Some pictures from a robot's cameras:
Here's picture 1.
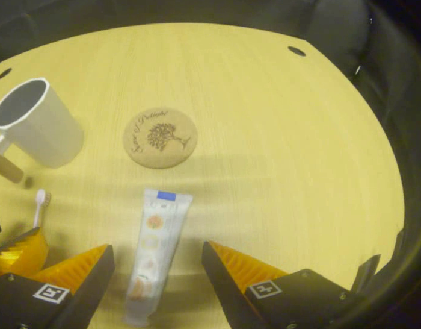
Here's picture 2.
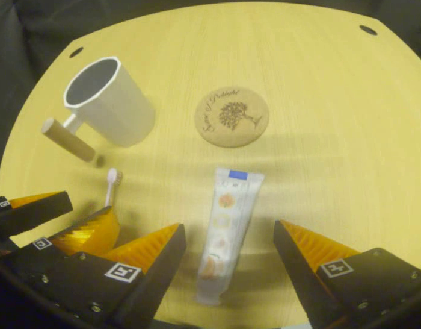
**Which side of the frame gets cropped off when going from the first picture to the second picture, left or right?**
right

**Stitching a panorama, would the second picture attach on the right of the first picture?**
no

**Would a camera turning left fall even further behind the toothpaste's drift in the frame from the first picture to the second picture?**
yes

